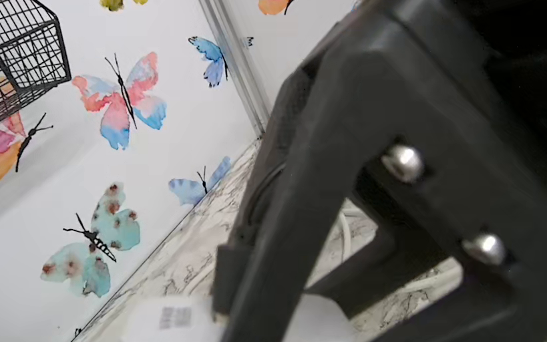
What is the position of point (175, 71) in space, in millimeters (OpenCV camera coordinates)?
(-154, -149, 706)

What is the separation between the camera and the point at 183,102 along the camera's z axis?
28.46 inches

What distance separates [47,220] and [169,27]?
320 millimetres

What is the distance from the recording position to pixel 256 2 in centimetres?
72.0

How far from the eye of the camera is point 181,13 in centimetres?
71.3

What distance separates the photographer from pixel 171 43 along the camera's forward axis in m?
0.701

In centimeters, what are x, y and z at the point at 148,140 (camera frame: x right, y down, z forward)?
(-18.5, -4.4, 67.4)

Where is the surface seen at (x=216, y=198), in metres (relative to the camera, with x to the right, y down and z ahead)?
(-0.087, 0.038, 0.700)

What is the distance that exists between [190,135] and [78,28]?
22.6cm

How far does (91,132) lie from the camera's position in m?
0.606

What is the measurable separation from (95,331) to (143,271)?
0.093 metres

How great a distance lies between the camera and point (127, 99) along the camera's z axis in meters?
0.647

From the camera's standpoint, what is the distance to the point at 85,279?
0.608 m

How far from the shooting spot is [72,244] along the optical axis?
0.594 meters

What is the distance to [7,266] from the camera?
0.535m
